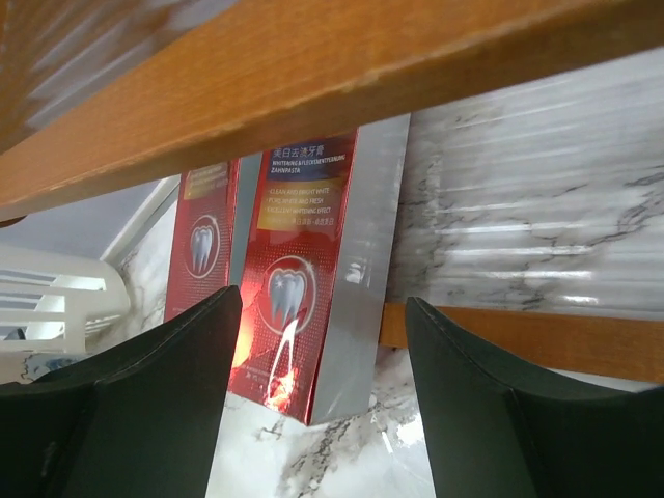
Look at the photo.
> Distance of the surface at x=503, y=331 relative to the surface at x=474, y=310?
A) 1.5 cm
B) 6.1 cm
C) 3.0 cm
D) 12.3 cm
A
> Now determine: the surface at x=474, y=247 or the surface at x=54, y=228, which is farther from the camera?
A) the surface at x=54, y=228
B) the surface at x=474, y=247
A
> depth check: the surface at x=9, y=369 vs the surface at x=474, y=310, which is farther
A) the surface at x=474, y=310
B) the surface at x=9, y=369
B
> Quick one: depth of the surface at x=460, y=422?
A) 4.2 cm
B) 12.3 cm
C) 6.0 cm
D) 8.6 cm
D
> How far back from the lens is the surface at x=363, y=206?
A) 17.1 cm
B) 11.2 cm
A
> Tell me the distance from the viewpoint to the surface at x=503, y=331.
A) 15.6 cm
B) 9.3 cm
A
